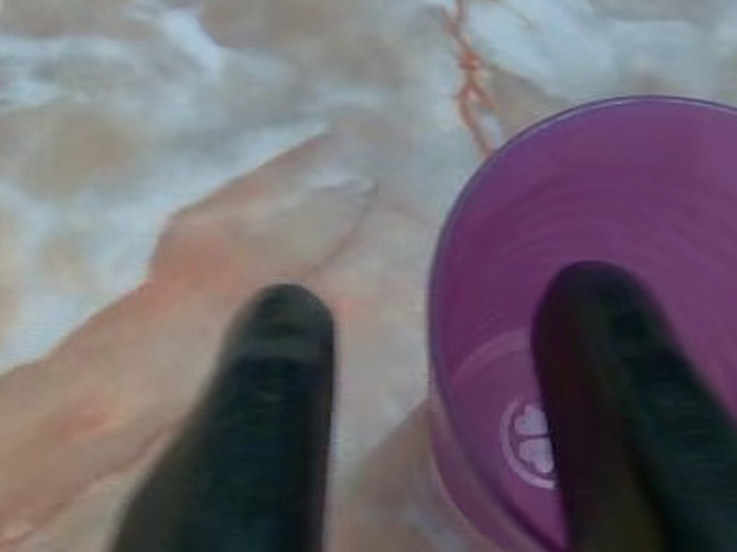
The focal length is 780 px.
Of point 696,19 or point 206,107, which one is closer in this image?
point 206,107

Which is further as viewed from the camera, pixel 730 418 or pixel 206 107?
pixel 206 107

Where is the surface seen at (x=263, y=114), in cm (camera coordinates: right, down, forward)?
(-3.0, -4.7, 21.9)

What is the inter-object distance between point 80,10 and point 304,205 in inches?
3.78

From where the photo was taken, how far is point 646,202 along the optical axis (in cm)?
12.9

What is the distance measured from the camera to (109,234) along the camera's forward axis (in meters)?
0.193

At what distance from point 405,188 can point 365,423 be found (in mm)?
70

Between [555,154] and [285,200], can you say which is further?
[285,200]

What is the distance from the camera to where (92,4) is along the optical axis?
9.06 inches

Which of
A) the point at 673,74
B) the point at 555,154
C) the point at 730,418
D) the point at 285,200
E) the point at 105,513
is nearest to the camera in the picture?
the point at 730,418

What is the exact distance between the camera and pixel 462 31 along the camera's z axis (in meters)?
0.249

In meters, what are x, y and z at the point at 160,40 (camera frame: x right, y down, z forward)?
(-0.062, -0.071, 0.227)

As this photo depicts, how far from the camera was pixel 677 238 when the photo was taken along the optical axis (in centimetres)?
13.2

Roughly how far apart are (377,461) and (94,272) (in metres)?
0.083

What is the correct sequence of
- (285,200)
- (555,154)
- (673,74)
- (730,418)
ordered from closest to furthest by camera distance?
(730,418)
(555,154)
(285,200)
(673,74)

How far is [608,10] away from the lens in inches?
10.50

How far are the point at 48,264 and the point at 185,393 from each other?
48 mm

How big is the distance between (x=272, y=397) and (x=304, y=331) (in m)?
0.014

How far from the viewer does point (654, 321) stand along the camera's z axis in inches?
3.25

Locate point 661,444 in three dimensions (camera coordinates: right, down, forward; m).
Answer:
(0.026, 0.015, 0.066)

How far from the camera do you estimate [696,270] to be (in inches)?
5.26

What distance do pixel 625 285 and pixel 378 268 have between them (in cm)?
11.3

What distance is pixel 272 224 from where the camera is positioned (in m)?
0.201
